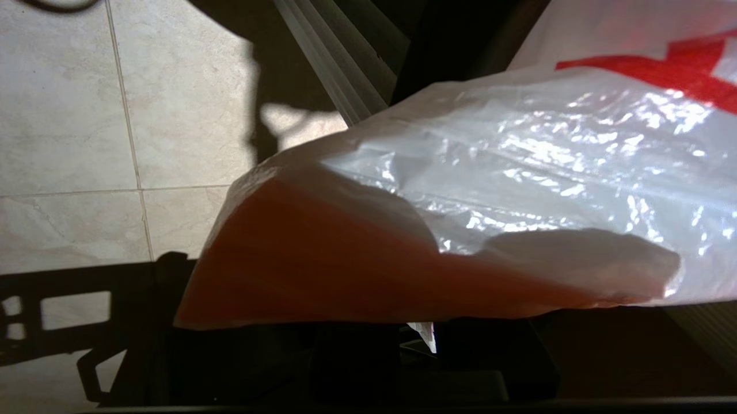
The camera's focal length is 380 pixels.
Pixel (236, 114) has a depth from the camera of 37.6 centimeters.
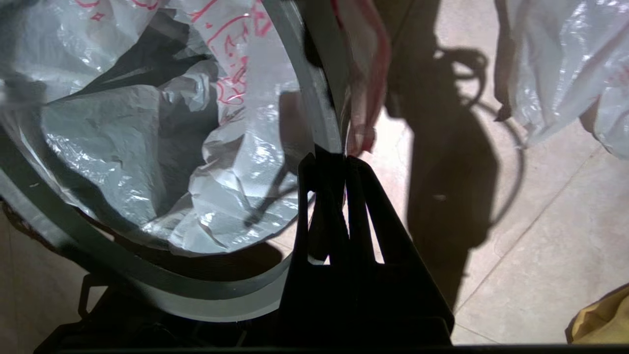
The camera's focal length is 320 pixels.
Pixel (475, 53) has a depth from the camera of 39.5 centimeters.
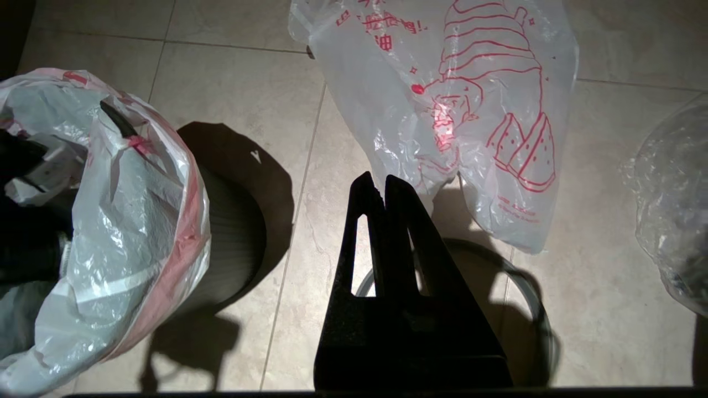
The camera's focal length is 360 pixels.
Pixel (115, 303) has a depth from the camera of 26.4 centimeters.
